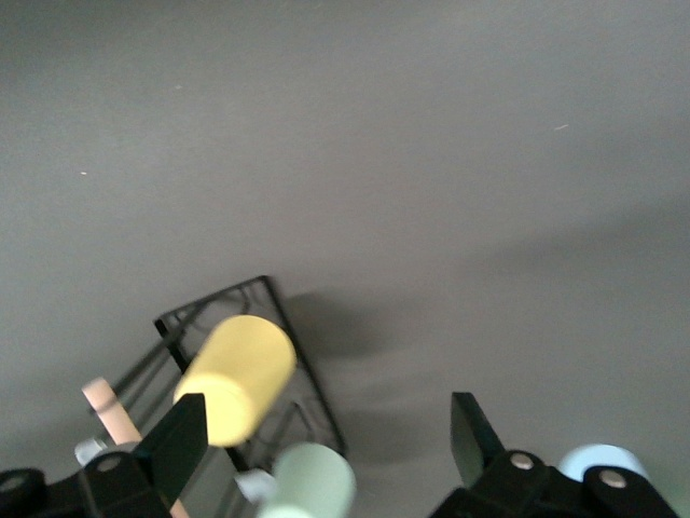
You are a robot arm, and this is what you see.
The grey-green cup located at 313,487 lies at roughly 35 cm from the camera.
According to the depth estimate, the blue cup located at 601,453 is 44 cm from the camera.
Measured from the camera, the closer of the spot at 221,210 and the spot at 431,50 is the spot at 431,50.
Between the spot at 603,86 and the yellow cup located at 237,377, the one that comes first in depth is the yellow cup located at 237,377.
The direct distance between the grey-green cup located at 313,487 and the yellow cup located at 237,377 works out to 13 cm.
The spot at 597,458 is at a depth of 44 cm.
